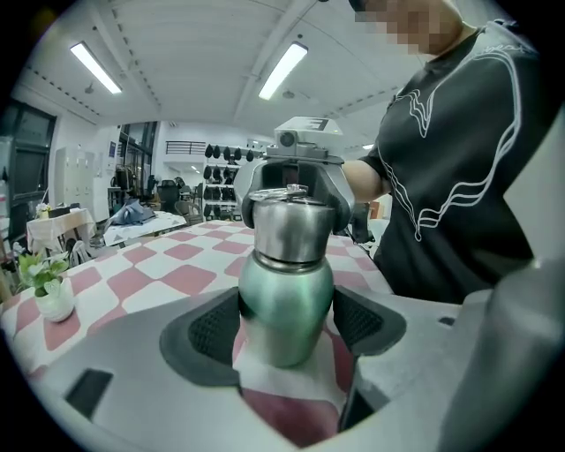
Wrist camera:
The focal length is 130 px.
**Question:** how far away is the spot at pixel 304,335 from the camera in this shot
Use a full sentence.
**Answer:** Relative to the camera, the spot at pixel 304,335 sits at a depth of 6.9 cm.

**Question:** Tell me the distance from the viewpoint to the spot at pixel 171,199. Use a full sentence.
**Answer:** The camera is separated from the spot at pixel 171,199 by 227.5 cm.

**Question:** Am I right that the spot at pixel 191,243 is closer to the camera than the spot at pixel 249,299, or not?
**Answer:** no

**Question:** Distance of the spot at pixel 219,173 relative to the spot at pixel 249,125? Use a full sentence.
**Answer:** The direct distance between the spot at pixel 249,125 and the spot at pixel 219,173 works out to 174.6 cm.

**Question:** Which is closer: the spot at pixel 219,173, the spot at pixel 171,261? Use a full sentence.
**Answer:** In the comparison between the spot at pixel 219,173 and the spot at pixel 171,261, the closer to the camera is the spot at pixel 171,261.

**Question:** What's the range from the camera to the spot at pixel 249,125? Use a full sentence.
**Answer:** The camera is separated from the spot at pixel 249,125 by 306.0 cm.

